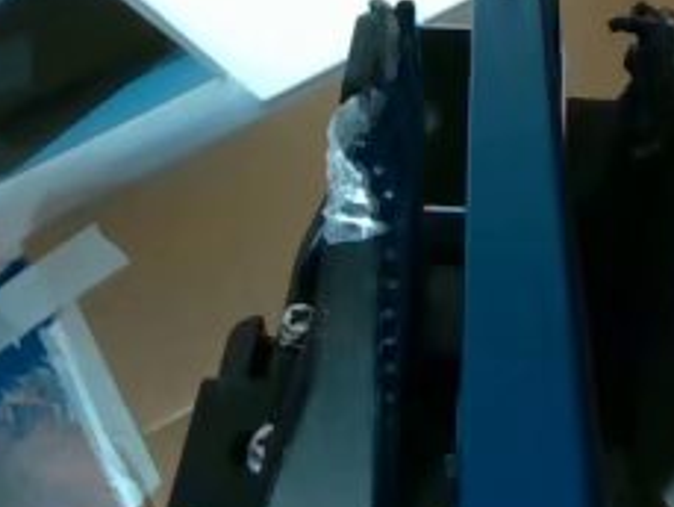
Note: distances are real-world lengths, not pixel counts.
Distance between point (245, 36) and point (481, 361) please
765 mm
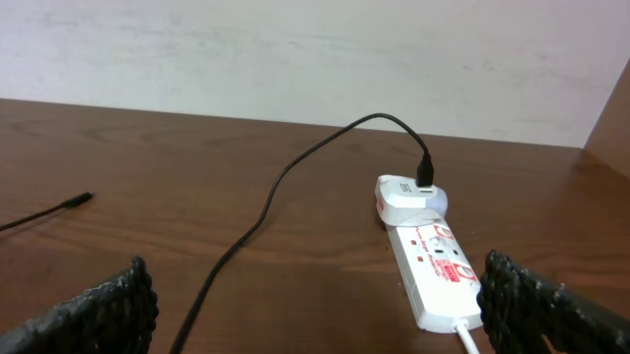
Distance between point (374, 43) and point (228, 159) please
306 mm
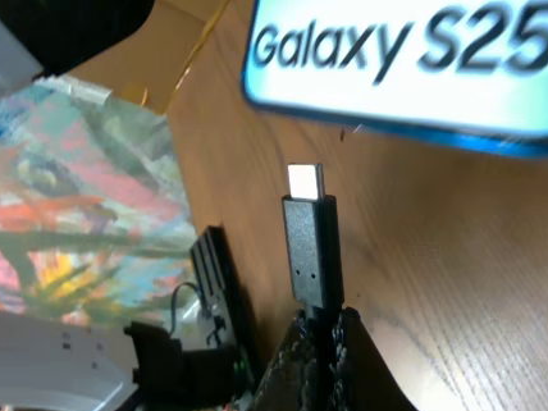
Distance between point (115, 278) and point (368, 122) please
1331 mm
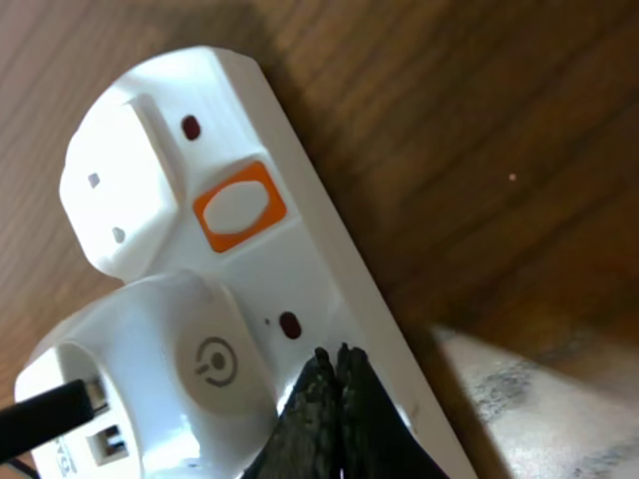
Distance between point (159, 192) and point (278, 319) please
46 mm
